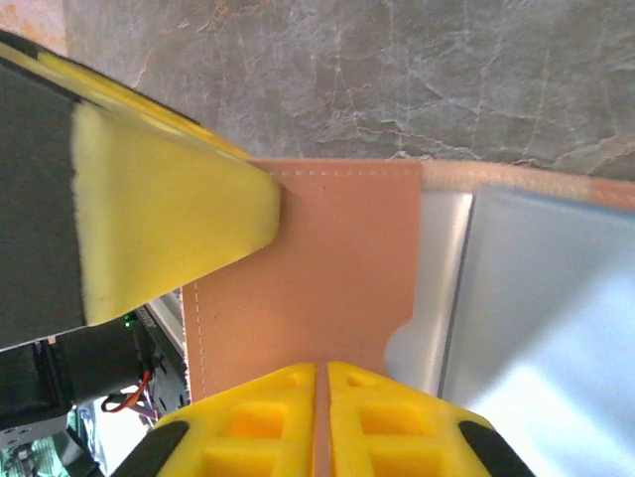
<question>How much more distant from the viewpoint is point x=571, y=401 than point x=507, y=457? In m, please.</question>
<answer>0.033m</answer>
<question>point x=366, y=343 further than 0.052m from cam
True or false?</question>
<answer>True</answer>
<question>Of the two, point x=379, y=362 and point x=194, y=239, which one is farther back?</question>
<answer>Point x=379, y=362</answer>
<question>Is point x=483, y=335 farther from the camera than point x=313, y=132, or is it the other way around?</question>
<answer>Point x=313, y=132</answer>
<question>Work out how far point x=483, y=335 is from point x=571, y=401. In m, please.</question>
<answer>0.023m</answer>
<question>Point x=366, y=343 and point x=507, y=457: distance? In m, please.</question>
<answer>0.051m</answer>
